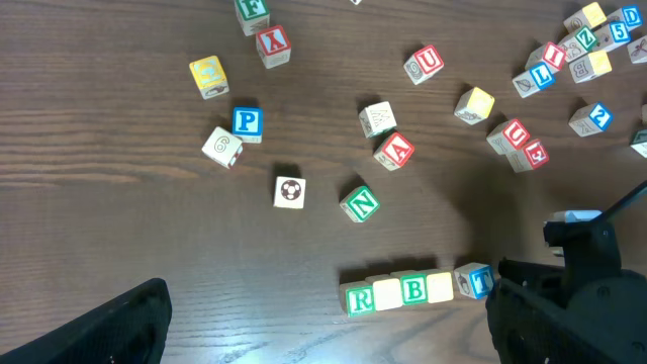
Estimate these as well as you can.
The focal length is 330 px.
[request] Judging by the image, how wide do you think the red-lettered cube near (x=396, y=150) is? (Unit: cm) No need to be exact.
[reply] 4 cm.
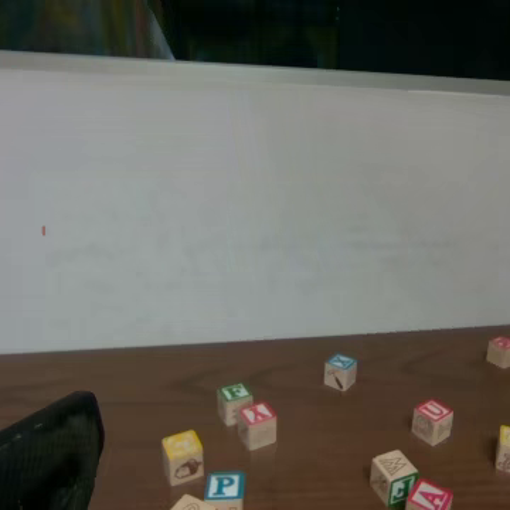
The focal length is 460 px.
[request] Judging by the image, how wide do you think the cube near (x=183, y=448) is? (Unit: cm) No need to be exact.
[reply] 3 cm.
